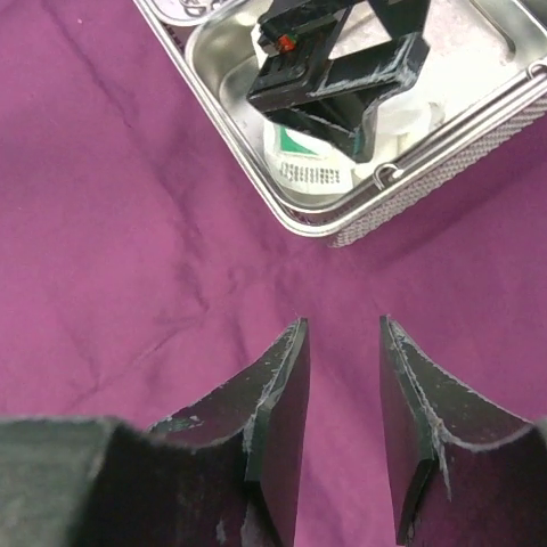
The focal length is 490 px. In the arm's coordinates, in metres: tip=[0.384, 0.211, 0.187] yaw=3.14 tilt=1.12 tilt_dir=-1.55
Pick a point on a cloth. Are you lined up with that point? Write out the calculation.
Cloth: at (90, 274)
Going straight down, the gripper lands at: (357, 364)
Gap right in the image ≈ -0.187 m
Gap up in the image ≈ 0.063 m
Image right, in the arm's axes = (cos(yaw), sin(yaw)) = (cos(3.14), sin(3.14)) = (-1.000, 0.002)
Image up, in the arm's axes = (-sin(yaw), cos(yaw)) = (-0.002, -1.000)
Move = gap right × image right + gap up × image up = -0.187 × (-1.000, 0.002) + 0.063 × (-0.002, -1.000) = (0.187, -0.063) m
New position = tip + move = (0.384, 0.211) + (0.187, -0.063) = (0.571, 0.148) m
Distance to move = √(0.187² + (-0.063)²) = 0.197 m
Lined up (within 0.02 m)? 0.197 ≥ 0.02, so no
